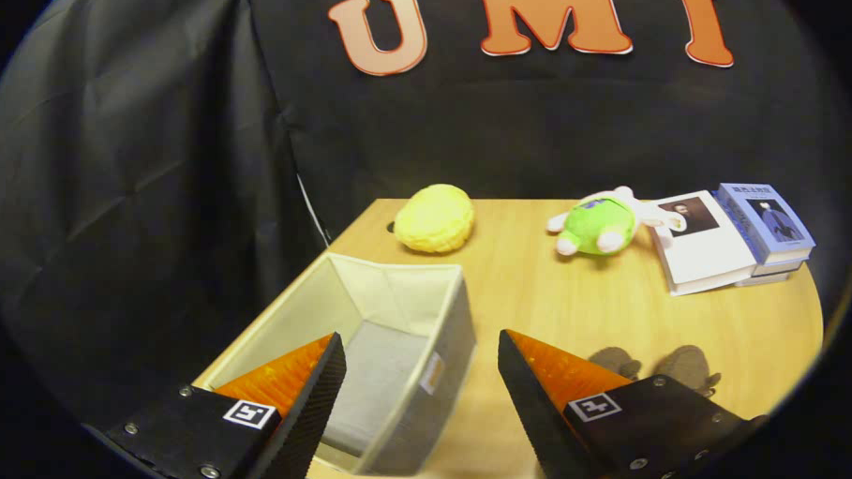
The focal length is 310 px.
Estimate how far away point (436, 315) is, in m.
0.349
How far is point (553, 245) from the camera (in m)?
0.540
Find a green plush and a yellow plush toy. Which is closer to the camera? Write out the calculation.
Green plush: at (595, 227), depth: about 42.9 cm
Yellow plush toy: at (433, 222), depth: about 56.0 cm
Comparison: 42.9 < 56.0
Closer: green plush
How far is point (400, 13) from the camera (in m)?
0.650
